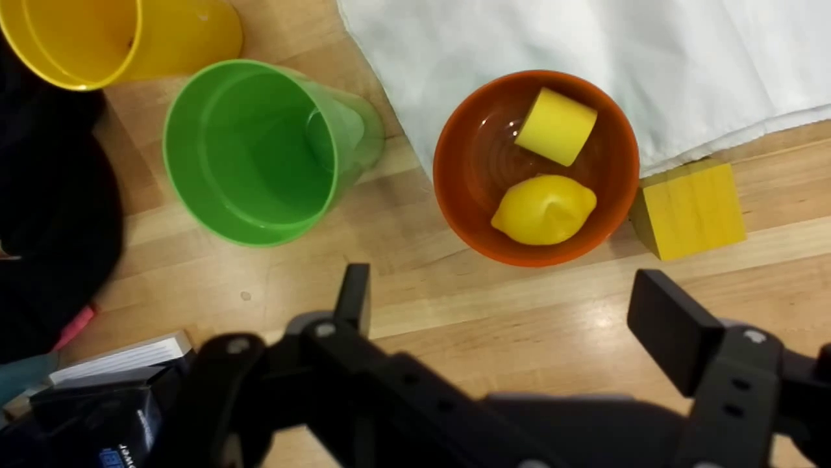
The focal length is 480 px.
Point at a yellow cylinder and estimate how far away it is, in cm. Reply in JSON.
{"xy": [556, 127], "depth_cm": 27.4}
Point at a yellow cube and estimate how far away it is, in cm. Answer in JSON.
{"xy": [696, 208], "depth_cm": 29.1}
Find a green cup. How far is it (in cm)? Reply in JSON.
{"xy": [265, 156], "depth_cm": 30.5}
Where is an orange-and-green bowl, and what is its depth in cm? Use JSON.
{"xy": [476, 156], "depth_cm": 32.6}
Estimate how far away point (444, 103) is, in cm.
33.3
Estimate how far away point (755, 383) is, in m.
0.091
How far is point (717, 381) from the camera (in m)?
0.091
